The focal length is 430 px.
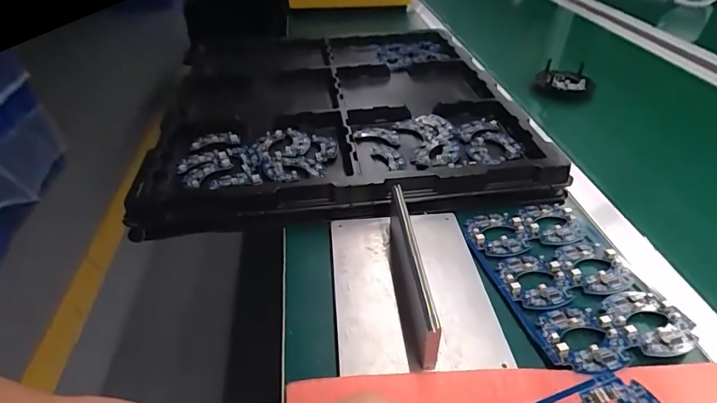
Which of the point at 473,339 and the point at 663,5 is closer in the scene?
the point at 473,339

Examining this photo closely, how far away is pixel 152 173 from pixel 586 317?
475 mm

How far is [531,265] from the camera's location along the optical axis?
43.0 cm

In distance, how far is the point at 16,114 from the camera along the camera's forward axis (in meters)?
1.55

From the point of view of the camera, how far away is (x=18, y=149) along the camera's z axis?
5.014 feet

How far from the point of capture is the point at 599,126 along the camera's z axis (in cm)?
124.5

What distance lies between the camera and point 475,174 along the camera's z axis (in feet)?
1.61

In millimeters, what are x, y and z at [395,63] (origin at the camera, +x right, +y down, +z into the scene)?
(70, -260, 811)

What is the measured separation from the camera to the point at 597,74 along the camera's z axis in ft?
4.40

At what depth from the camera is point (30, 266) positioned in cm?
194.6

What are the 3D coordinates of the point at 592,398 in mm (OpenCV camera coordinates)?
(155, 130, 284)

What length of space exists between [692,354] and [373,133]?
1.373 feet

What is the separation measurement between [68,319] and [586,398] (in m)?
1.54

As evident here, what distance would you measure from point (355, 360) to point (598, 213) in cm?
179.7

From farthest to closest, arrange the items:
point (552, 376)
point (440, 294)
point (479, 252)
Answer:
point (479, 252) > point (440, 294) > point (552, 376)

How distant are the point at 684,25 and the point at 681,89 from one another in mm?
411

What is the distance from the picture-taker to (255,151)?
552 mm

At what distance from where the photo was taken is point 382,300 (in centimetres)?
39.4

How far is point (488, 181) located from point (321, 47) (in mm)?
440

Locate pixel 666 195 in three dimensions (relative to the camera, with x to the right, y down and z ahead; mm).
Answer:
(868, -16, 1209)

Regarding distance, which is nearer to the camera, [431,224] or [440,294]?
[440,294]

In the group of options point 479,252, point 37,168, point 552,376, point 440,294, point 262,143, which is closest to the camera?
point 552,376

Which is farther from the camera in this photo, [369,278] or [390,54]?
[390,54]
